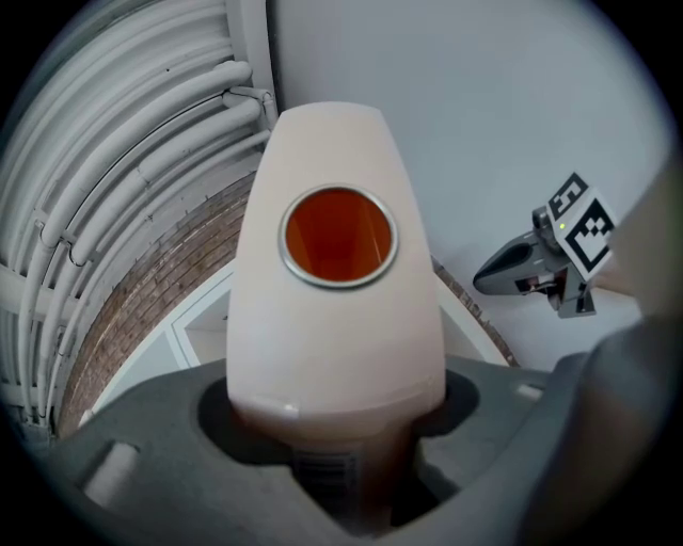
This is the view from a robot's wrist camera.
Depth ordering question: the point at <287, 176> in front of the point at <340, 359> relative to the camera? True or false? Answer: False.
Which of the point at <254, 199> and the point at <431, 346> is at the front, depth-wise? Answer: The point at <431, 346>.
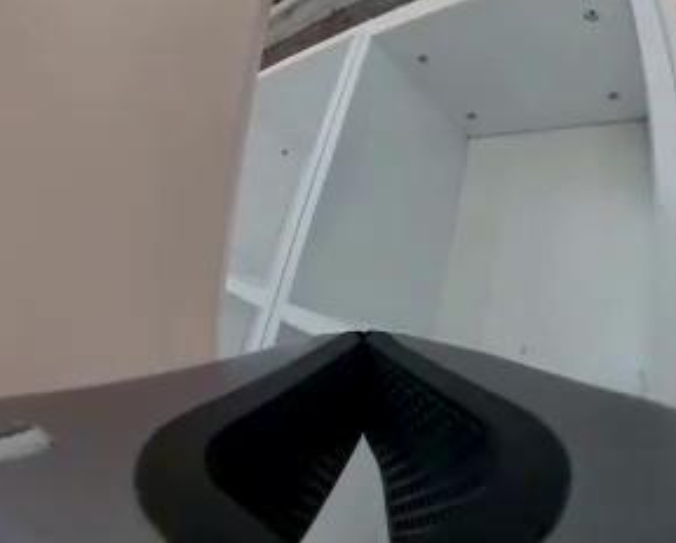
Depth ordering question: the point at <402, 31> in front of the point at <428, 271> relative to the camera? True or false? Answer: True.
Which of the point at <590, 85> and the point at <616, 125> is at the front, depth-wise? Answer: The point at <590, 85>.
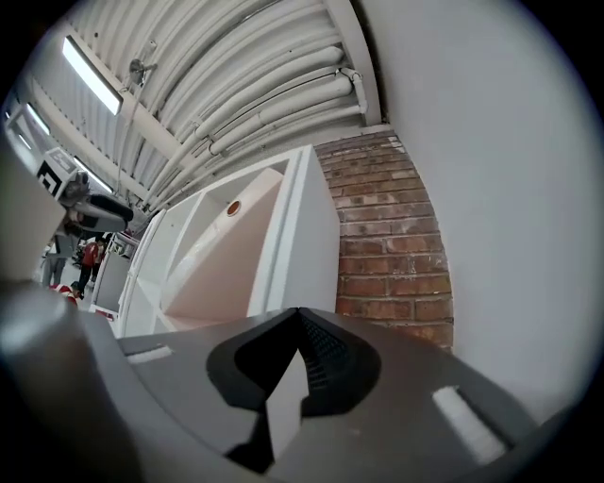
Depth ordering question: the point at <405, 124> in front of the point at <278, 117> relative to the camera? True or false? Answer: True.
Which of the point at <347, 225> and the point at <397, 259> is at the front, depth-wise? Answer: The point at <397, 259>.
